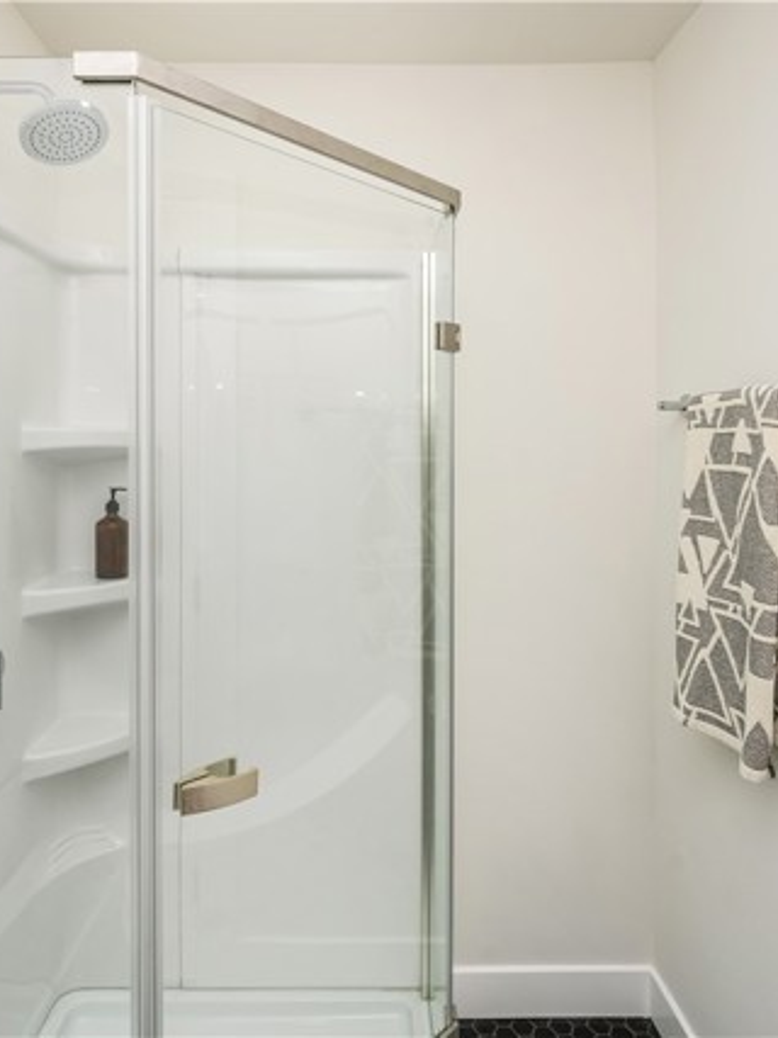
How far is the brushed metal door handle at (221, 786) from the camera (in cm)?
85.3
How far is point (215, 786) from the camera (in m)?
0.83
